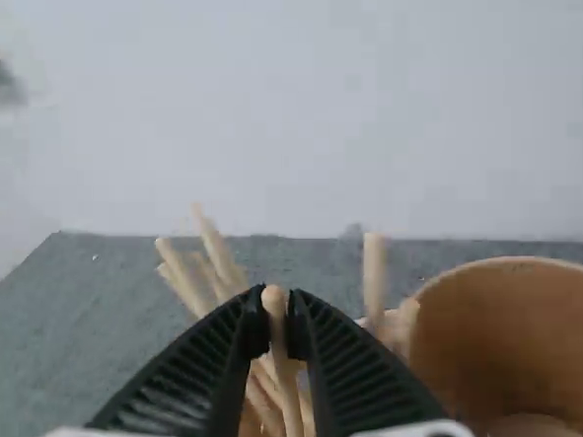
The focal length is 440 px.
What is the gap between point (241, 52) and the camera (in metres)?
0.40

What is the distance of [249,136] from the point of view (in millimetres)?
453

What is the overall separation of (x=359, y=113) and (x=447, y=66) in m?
0.08

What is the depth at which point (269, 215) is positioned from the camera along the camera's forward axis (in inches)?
19.97

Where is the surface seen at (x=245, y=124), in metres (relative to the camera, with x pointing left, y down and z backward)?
(0.046, -0.094, -0.445)

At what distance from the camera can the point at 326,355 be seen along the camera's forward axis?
9.8 cm

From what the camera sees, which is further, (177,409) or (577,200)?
(577,200)

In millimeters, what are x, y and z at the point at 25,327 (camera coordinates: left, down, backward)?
(286, 117, -491)

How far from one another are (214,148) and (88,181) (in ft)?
0.67

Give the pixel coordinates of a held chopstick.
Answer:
[287, 399]

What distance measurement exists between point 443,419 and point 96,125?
514 millimetres

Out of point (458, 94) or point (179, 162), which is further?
point (179, 162)

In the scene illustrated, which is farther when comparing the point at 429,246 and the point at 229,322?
the point at 429,246

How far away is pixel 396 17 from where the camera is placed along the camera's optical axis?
0.34m

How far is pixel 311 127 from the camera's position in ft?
1.39

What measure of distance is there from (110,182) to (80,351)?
8.61 inches

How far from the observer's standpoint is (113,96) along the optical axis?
0.47m

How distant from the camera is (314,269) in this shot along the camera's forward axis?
17.14 inches
